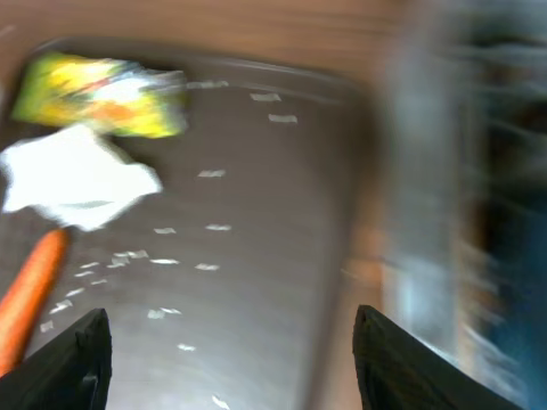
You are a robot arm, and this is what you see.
[request] Estimate the distance between the camera and pixel x=438, y=285.
[reply] 0.252m
[request] Work out how far pixel x=536, y=101 is from pixel x=87, y=310.
[reply] 0.356m
[request] What's the depth of pixel x=87, y=310 in this frame?
[reply] 0.270m
[request] Depth reading at pixel x=393, y=169?
[reply] 0.278m
